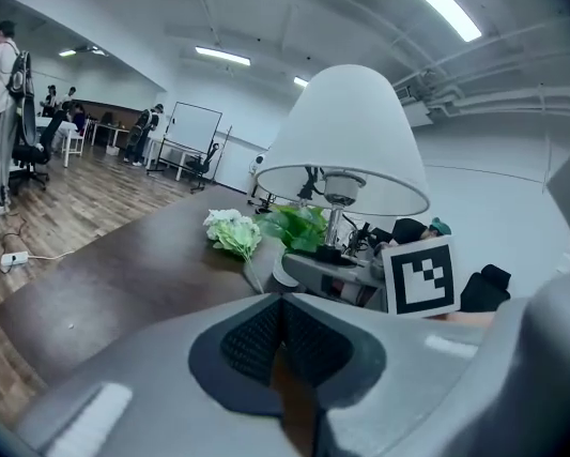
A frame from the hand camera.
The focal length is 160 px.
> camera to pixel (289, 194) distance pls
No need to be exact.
248 mm
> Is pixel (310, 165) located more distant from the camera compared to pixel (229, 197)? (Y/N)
N
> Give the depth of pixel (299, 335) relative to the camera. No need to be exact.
90 mm
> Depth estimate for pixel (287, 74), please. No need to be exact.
2631 mm
